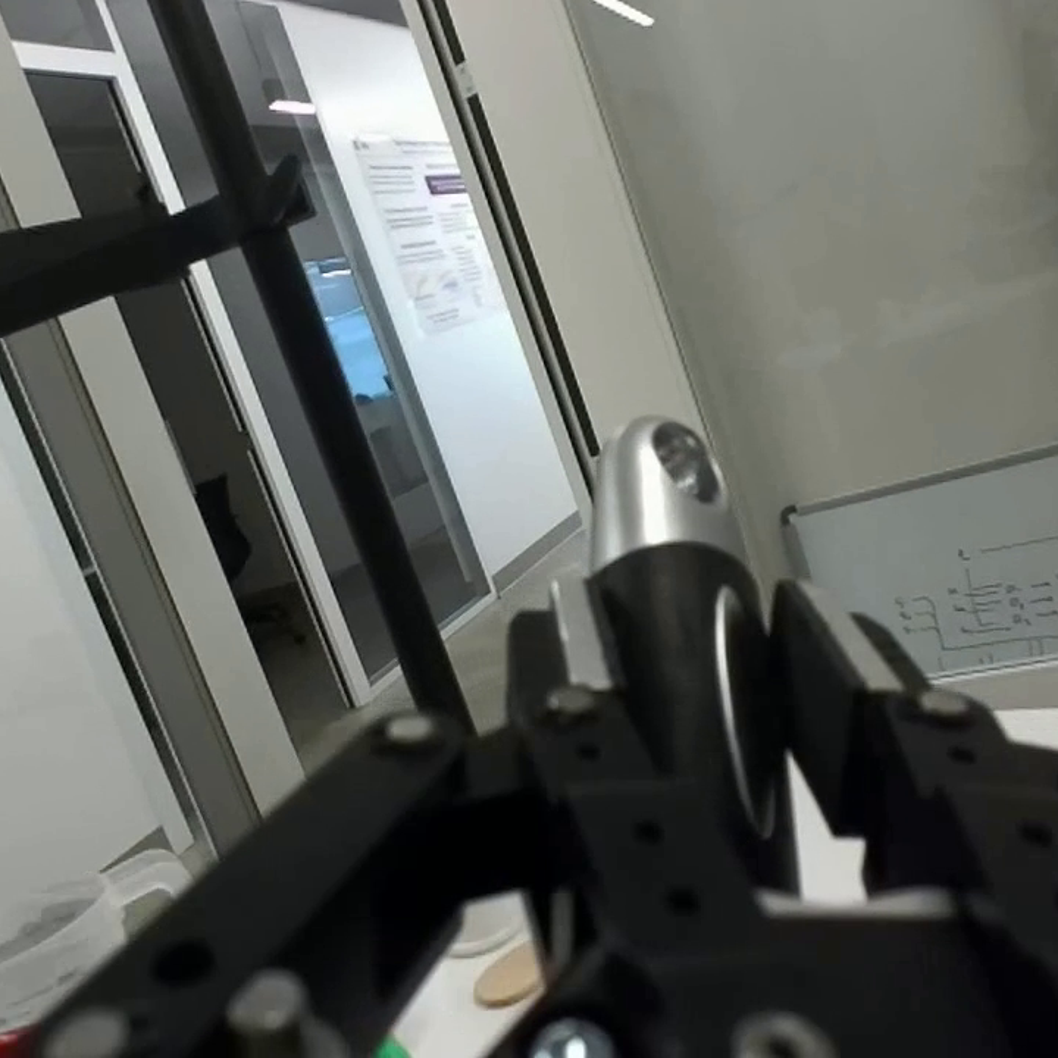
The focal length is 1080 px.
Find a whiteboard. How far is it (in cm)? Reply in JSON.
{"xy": [1033, 560], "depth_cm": 165.4}
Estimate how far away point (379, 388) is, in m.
4.146
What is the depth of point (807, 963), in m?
0.081
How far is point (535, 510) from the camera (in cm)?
467.0
